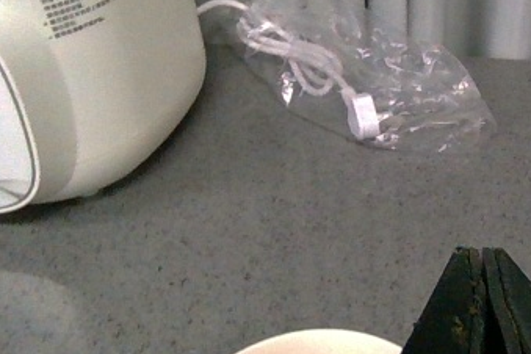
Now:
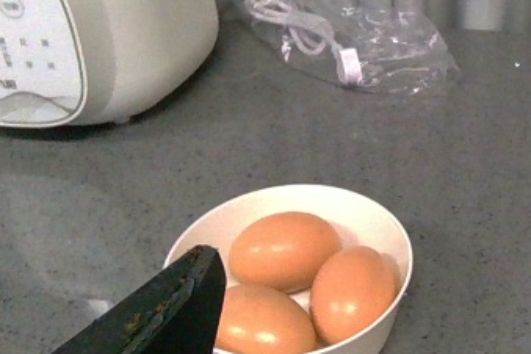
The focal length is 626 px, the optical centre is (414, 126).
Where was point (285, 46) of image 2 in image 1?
[287, 86]
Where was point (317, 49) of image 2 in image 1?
[323, 88]
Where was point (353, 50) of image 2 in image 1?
[368, 99]
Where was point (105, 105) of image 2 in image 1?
[65, 184]
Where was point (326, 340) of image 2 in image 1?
out of view
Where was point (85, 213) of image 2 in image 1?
[38, 339]
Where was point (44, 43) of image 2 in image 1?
out of view
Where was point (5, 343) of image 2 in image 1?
out of view
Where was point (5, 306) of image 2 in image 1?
out of view
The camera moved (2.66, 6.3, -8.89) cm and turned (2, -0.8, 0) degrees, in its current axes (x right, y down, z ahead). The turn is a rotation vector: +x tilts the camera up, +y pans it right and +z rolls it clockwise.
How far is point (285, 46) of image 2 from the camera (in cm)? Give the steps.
In image 1: (287, 86)
Lens distortion: small
With the camera's turn undone = (287, 86) rotated by (-2, 0.8, 0) degrees = (296, 108)
Disparity in y = 108 - 46 = 62 px
Pixels from centre = 108 - 126 = -18 px
Depth = (focal length * move down - pixels from centre * move ahead) / disparity = (626 * 6.3 - (-18) * (-8.89)) / 62 = (3943.8 - 160.02) / 62 = 3783.78 / 62 = 61.0 cm
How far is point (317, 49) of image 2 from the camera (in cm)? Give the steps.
In image 1: (323, 88)
Lens distortion: small
With the camera's turn undone = (323, 88) rotated by (-2, 0.8, 0) degrees = (332, 110)
Disparity in y = 110 - 49 = 61 px
Pixels from centre = 110 - 126 = -16 px
Depth = (focal length * move down - pixels from centre * move ahead) / disparity = (626 * 6.3 - (-16) * (-8.89)) / 61 = (3943.8 - 142.24) / 61 = 3801.56 / 61 = 62.3 cm
